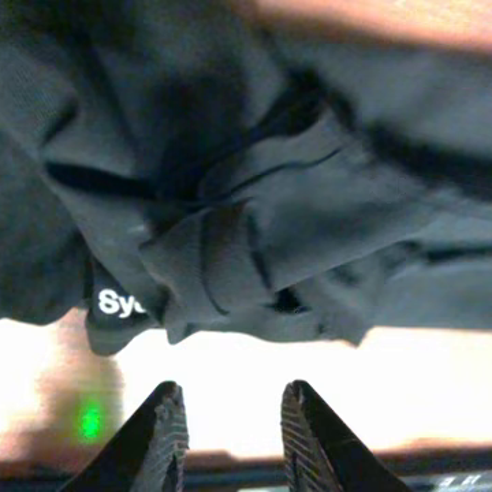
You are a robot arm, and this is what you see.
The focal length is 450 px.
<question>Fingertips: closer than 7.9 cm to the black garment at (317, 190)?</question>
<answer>no</answer>
